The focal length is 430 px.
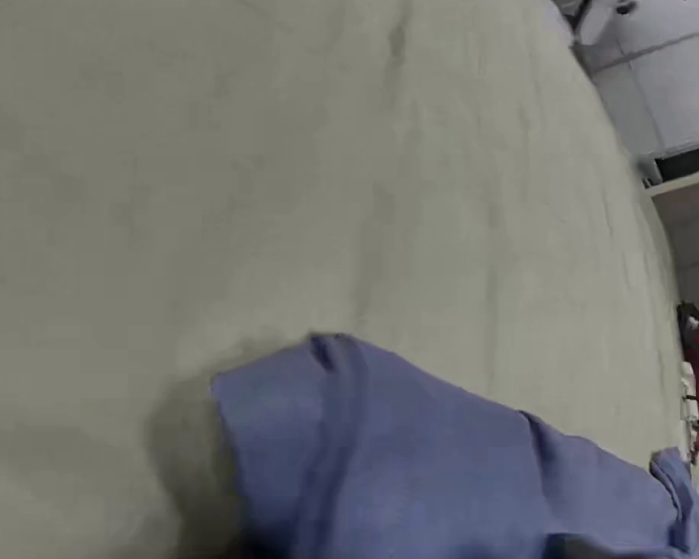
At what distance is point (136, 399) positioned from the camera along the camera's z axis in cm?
8.1

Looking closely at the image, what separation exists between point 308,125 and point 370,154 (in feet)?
0.095

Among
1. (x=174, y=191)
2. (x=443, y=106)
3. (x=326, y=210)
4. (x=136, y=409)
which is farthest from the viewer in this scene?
(x=443, y=106)

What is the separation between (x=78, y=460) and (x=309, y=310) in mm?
70

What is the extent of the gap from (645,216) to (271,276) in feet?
3.508

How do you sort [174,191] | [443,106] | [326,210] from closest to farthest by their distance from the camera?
[174,191] < [326,210] < [443,106]

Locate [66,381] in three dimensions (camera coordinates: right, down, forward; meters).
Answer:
(-0.056, 0.017, 0.073)

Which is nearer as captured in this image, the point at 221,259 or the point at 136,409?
the point at 136,409

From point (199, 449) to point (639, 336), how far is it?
53.4 cm

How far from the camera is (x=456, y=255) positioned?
182 mm

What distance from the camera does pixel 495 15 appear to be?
0.394m

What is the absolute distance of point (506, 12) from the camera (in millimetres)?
444

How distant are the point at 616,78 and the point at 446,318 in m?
3.593

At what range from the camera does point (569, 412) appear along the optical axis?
224 mm

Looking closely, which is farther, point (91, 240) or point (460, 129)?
point (460, 129)

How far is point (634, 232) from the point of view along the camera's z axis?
642 mm

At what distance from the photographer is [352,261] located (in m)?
0.137

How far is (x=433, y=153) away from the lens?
19.5 centimetres

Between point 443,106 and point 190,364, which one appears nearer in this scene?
point 190,364

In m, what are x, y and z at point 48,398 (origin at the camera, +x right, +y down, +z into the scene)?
(-0.058, 0.020, 0.069)

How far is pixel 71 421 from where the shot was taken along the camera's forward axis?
2.78 inches

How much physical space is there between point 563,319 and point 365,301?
0.589ft

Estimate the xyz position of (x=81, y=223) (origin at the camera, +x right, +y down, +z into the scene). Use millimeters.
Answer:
(-58, -14, 84)
